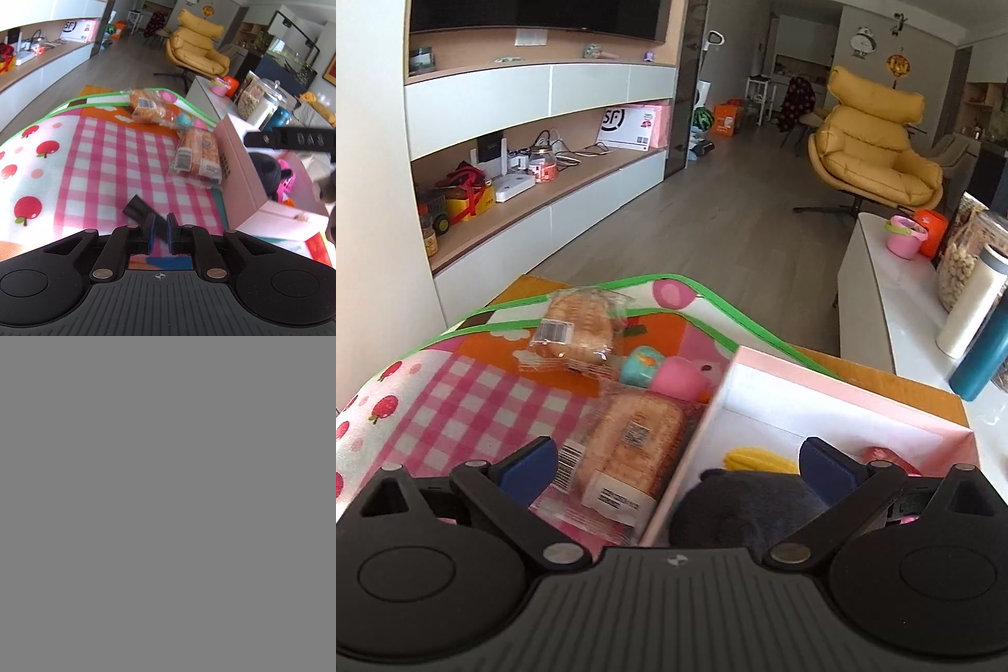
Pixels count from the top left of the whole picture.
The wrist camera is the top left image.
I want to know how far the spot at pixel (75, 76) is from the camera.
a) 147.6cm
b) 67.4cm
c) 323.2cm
a)
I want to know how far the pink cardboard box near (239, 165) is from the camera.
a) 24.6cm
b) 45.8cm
a)
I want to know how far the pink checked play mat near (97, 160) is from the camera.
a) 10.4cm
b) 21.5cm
b)
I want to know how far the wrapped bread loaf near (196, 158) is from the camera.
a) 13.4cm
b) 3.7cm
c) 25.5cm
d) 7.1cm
c)
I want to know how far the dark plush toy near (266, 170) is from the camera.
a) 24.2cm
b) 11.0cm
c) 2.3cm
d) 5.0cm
a)
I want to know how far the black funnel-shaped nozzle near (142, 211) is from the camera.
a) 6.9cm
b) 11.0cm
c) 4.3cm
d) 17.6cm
d)
